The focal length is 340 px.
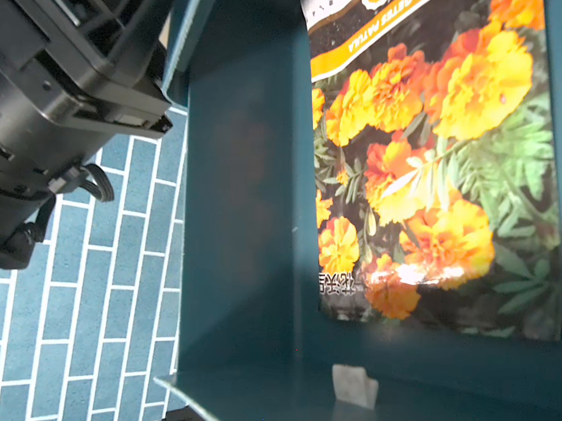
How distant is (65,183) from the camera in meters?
0.204

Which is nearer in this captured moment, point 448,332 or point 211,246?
point 448,332

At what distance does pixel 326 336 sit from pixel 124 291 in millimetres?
600

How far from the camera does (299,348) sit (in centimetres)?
16.2

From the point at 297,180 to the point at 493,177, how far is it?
9.9 centimetres

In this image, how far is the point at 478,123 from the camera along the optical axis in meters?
0.092

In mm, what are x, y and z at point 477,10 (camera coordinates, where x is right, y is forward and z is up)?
(58, 96, 55)

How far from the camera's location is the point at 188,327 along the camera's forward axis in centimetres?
14.8

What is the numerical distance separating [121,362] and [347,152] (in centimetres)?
67.7

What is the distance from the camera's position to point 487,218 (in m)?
0.088

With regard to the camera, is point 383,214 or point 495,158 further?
point 383,214

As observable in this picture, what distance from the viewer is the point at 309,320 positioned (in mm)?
158

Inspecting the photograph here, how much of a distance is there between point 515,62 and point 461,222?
43 millimetres

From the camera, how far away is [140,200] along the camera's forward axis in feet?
2.189

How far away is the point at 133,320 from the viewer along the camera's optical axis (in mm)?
671

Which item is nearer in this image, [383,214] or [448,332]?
[448,332]

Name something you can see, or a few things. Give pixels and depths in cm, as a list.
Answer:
- dark seed bag (435,166): 10.4 cm

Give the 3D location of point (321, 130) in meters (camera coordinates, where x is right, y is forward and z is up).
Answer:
(0.020, 0.156, 0.034)
